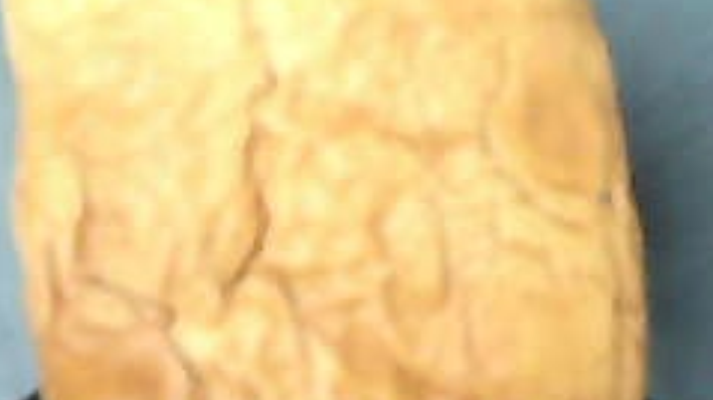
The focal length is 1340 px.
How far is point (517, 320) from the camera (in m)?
0.10
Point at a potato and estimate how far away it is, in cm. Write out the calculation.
Position in the image: (332, 228)
Opposite edges: (28, 315), (635, 217)
Size in pixels = √((635 - 28)² + (315 - 217)²) = 615 px
Physical size ≈ 4.8 cm
Depth = focal length × physical size / size in pixels = 1340 × 4.8 / 615 = 10.5 cm
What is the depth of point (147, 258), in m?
0.10
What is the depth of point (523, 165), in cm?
10.1
